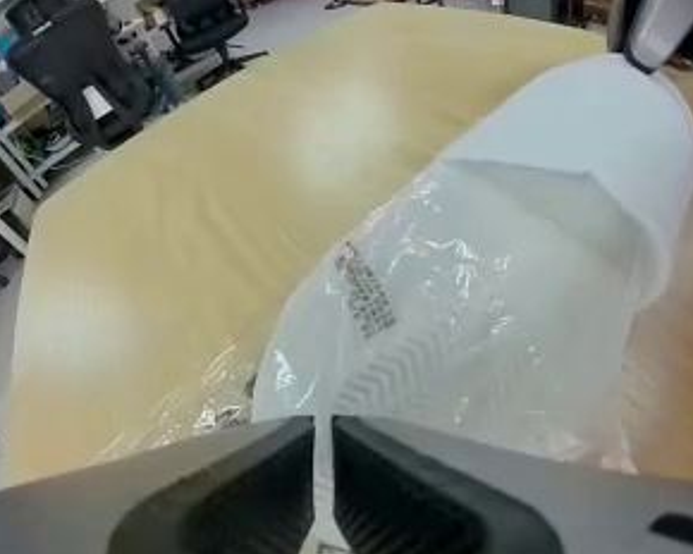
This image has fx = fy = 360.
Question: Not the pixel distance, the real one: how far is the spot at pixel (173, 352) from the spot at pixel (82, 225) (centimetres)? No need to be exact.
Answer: 23 cm

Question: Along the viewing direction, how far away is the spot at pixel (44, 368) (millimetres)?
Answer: 208 mm

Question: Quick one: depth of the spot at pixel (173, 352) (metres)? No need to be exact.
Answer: 0.19 m

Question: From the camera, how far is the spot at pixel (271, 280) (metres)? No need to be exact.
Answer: 0.21 m

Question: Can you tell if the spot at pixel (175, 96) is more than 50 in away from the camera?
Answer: yes

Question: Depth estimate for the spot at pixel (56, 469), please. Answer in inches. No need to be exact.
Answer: 6 in

